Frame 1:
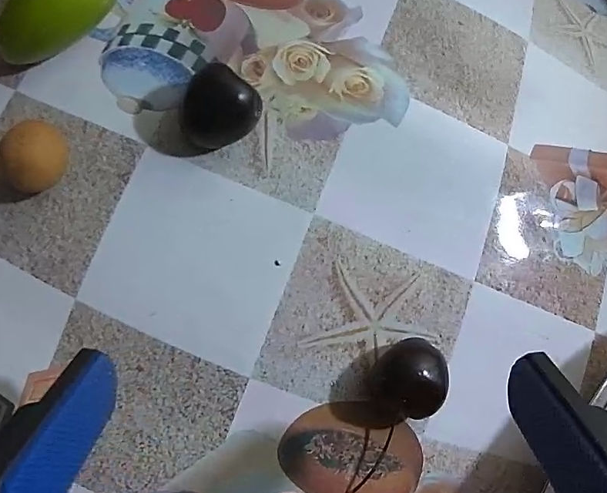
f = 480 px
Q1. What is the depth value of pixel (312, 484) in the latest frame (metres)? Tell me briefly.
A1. Roughly 0.153 m from the viewpoint.

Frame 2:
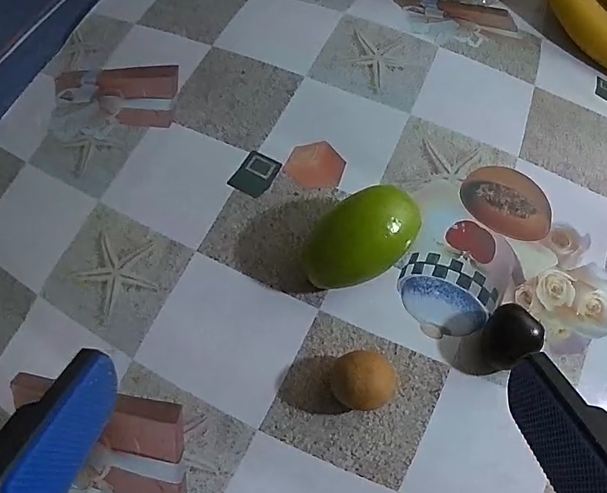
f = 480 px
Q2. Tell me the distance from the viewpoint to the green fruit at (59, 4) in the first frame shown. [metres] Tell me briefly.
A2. Close to 0.141 m.

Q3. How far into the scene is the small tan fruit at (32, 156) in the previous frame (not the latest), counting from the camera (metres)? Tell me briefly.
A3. Looks like 0.139 m.

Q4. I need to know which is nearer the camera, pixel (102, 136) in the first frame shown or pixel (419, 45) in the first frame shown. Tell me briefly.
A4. I'd say pixel (102, 136) in the first frame shown.

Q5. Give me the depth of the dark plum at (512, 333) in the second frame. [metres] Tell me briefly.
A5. Looks like 0.191 m.

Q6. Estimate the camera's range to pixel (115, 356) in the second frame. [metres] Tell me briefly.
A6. Approximately 0.211 m.

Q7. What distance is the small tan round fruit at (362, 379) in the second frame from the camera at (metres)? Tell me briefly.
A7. I'd estimate 0.184 m.

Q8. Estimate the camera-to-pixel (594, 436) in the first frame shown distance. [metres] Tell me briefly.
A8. Estimated at 0.073 m.

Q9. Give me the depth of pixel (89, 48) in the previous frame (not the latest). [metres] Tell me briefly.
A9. 0.171 m, roughly.

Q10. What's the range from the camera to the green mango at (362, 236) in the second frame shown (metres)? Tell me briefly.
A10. Around 0.198 m.

